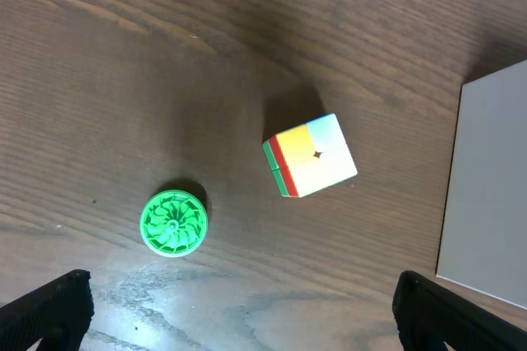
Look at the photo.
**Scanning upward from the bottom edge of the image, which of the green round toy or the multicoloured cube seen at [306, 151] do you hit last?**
the multicoloured cube

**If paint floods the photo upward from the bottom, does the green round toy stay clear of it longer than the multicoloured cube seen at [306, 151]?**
no

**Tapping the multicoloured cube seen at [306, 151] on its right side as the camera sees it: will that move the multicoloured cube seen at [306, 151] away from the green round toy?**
no

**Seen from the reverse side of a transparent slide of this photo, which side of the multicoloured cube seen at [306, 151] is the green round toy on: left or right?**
right

